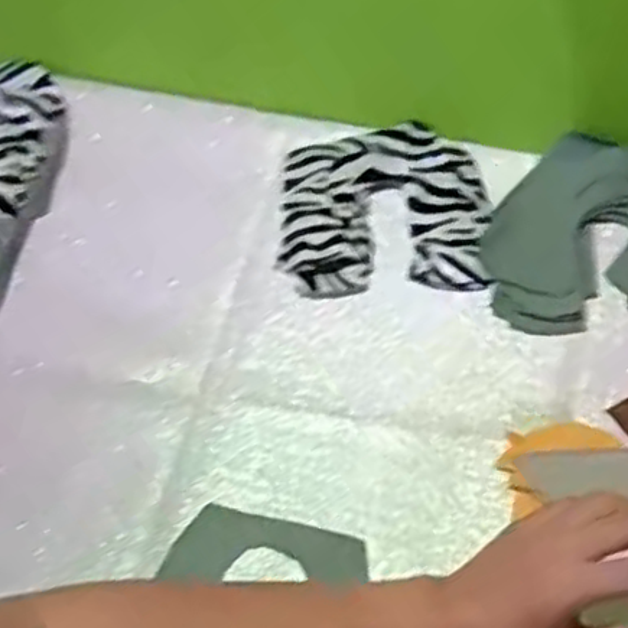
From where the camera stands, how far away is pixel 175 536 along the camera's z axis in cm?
61.4

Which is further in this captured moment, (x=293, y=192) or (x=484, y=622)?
(x=293, y=192)

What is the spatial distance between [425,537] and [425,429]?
81 millimetres

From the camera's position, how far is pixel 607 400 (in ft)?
2.048

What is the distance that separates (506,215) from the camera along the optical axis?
0.707 m

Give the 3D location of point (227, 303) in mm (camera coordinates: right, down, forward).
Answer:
(-66, -7, 704)

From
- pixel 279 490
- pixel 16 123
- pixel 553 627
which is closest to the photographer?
pixel 553 627

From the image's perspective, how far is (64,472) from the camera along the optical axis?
0.643 m

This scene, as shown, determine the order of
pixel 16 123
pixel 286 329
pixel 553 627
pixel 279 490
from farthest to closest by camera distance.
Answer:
pixel 16 123 → pixel 286 329 → pixel 279 490 → pixel 553 627

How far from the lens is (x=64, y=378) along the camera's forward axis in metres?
0.679

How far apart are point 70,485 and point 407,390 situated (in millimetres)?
247

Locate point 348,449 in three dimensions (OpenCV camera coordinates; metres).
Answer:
(0.025, 0.096, 0.628)

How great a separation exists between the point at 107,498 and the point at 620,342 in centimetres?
38.7

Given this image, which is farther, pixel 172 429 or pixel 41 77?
pixel 41 77

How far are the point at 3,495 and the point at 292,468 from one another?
199 mm

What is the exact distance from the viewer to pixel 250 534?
60.8 centimetres

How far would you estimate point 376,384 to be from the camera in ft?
2.145

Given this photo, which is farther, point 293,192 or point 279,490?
point 293,192

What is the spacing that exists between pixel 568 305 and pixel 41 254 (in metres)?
0.411

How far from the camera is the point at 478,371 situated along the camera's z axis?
2.124 feet

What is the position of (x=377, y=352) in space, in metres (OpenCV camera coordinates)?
(0.048, 0.029, 0.669)

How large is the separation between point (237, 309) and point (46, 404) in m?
0.155

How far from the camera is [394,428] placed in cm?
63.4
